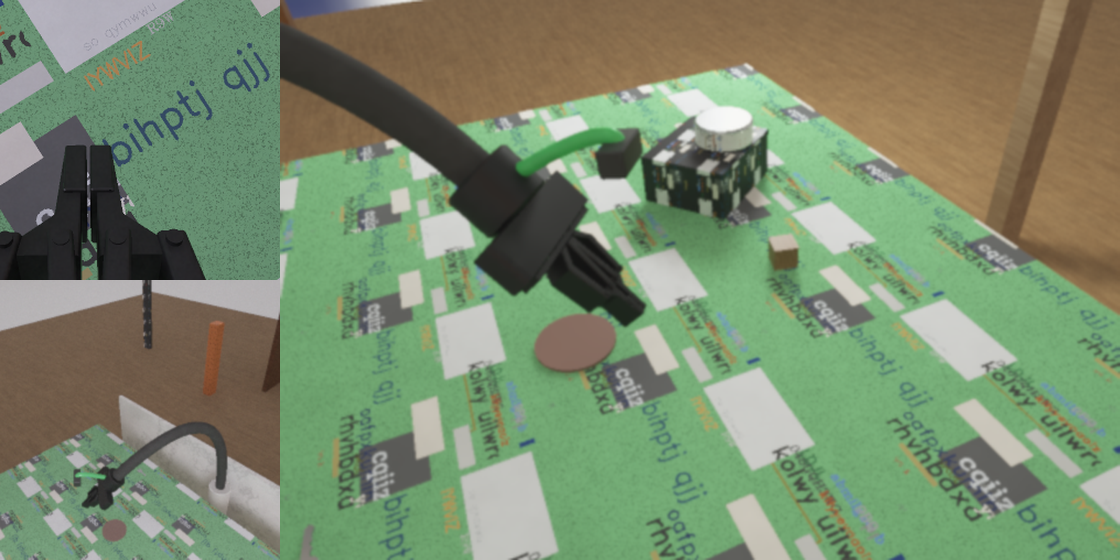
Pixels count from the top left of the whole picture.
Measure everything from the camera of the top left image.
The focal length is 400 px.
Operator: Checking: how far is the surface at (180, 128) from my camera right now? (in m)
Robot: Roughly 0.257m from the viewpoint.
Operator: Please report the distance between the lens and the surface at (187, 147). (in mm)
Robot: Roughly 258mm from the viewpoint.
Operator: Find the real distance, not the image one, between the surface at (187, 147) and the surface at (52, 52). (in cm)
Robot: Close to 10.3cm.
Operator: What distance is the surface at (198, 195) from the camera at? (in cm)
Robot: Estimated at 25.7cm.
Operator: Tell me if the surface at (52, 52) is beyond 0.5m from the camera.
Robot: no
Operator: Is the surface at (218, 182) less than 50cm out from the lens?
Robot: yes
